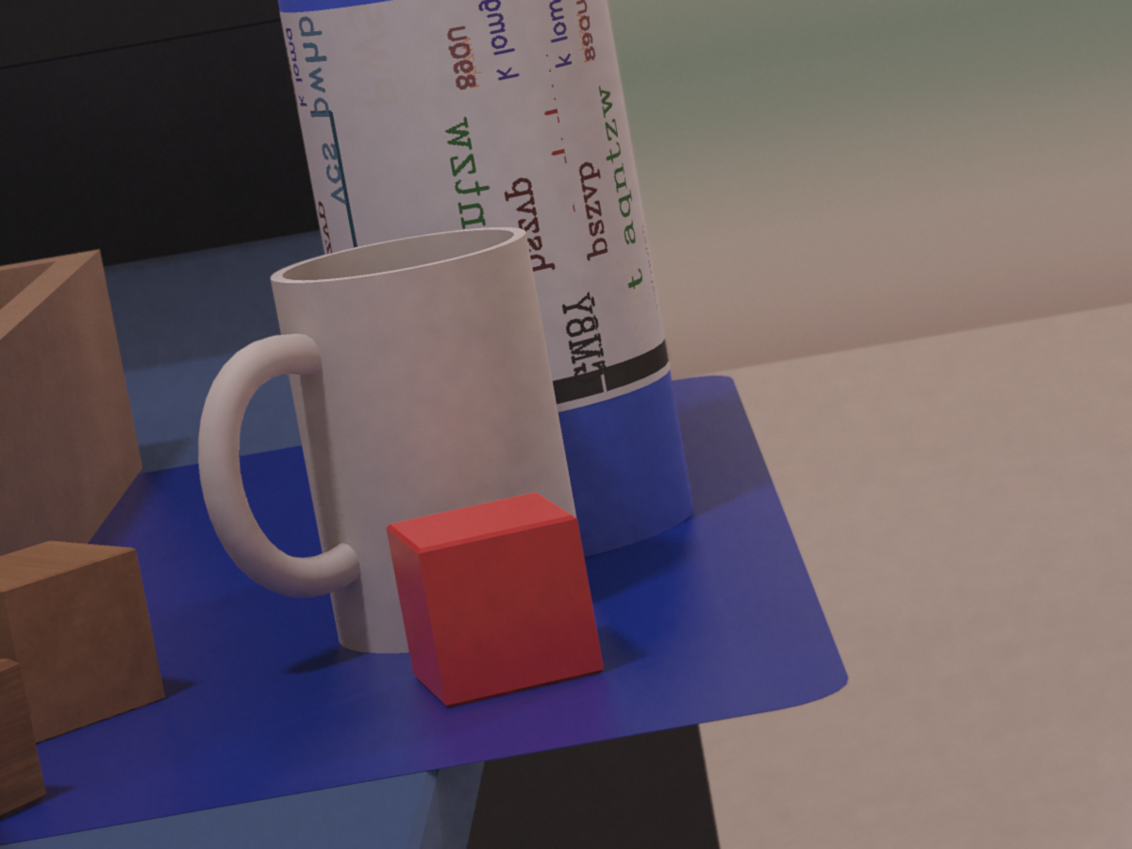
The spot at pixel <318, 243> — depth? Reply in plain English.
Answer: In camera coordinates, the spot at pixel <318, 243> has a depth of 185cm.
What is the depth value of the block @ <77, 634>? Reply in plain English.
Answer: Seen from the camera, the block @ <77, 634> lies at a depth of 95cm.
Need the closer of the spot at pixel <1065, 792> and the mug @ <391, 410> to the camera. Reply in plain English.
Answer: Looking at the spot at pixel <1065, 792> and the mug @ <391, 410>, what sits nearer the lens is the mug @ <391, 410>.
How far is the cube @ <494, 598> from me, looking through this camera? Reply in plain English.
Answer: The range from the camera to the cube @ <494, 598> is 90cm.
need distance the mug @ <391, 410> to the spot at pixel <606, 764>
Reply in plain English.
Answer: The mug @ <391, 410> and the spot at pixel <606, 764> sit about 101cm from each other.
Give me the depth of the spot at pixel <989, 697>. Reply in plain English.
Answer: In this image, the depth of the spot at pixel <989, 697> is roughly 353cm.
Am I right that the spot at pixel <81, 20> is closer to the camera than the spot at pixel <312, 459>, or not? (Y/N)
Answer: N
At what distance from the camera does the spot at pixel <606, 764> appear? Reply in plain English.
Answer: From where the picture was taken, the spot at pixel <606, 764> is about 195cm away.
